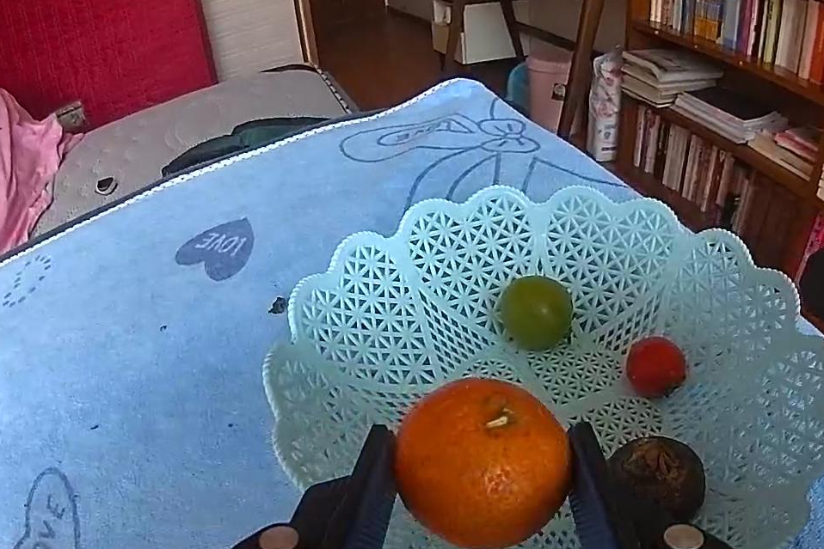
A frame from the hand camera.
If you subtract the horizontal image position of the green fruit at (x=536, y=304) from that of the dark brown fruit at (x=660, y=466), measured from the left edge, is the result positive?
=> Yes.
Does `assert z(the orange at (x=483, y=459)) >= z(the small red tomato at (x=655, y=366))` pass, with z the distance along the camera's optical axis?
=> No.
Suppose you skip the green fruit at (x=536, y=304) except when it is nearer the camera than the orange at (x=483, y=459). Do you skip the green fruit at (x=536, y=304)?
=> Yes.
A hand sweeping in sideways from the left side of the frame would come level with which one first, the small red tomato at (x=655, y=366) or the orange at (x=483, y=459)?
=> The orange.
If detections are sorted by top-left-origin y in descending order, which comes first, the dark brown fruit at (x=660, y=466) or the small red tomato at (x=655, y=366)?
=> The dark brown fruit.
Is it true that the green fruit at (x=536, y=304) is anywhere but the right half of the image?
=> No.
